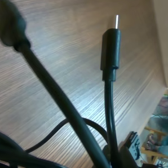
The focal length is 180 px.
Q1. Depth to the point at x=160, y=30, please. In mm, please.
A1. Around 775 millimetres.

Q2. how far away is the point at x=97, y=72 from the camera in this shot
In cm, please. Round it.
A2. Around 49 centimetres.

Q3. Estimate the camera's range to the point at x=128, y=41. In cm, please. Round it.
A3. Around 61 centimetres.

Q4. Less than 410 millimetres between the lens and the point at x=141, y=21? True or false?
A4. False.

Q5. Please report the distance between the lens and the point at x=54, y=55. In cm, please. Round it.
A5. Around 40 centimetres.

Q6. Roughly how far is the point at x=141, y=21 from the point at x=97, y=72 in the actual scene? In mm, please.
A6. Around 327 millimetres.

